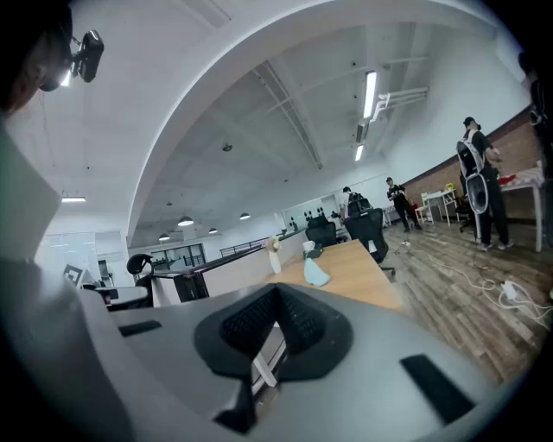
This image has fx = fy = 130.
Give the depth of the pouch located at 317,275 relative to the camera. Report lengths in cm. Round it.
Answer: 64 centimeters
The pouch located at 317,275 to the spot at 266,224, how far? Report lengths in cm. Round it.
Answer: 509 centimeters
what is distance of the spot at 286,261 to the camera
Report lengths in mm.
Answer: 1393 millimeters
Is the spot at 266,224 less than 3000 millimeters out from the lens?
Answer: Nope
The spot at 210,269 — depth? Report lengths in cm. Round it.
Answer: 63 centimeters
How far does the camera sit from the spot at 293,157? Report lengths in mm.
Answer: 4429 millimeters
